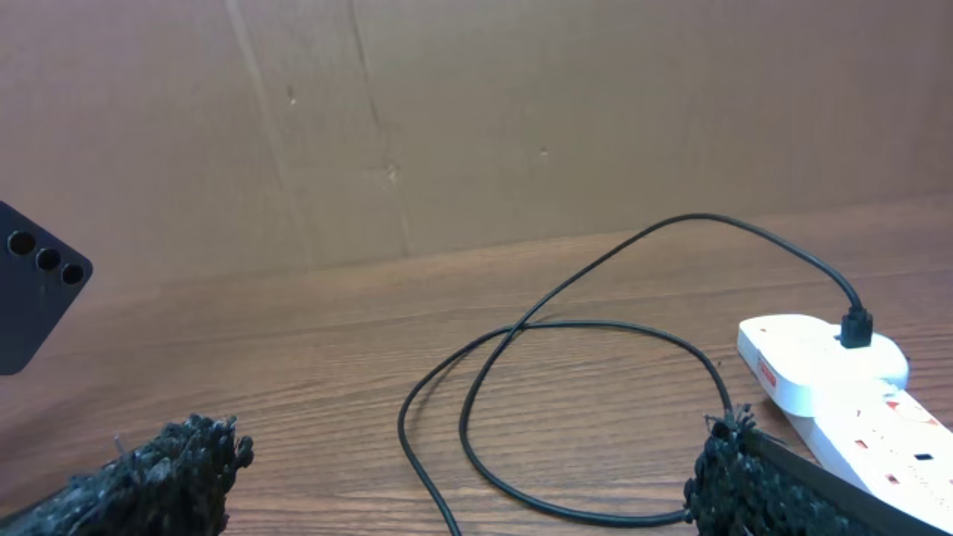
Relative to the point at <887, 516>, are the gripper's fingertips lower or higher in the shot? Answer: higher
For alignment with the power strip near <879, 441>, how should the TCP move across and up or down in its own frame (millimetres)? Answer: right 217 millimetres, down 121 millimetres
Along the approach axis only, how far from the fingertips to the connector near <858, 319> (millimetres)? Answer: about 161 millimetres
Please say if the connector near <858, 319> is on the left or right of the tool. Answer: right
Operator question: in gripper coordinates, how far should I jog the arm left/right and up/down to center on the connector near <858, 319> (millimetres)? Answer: right 215 millimetres, down 67 millimetres
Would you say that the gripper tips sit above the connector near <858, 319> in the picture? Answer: no
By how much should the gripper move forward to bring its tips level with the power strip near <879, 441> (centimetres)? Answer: about 12.4 centimetres
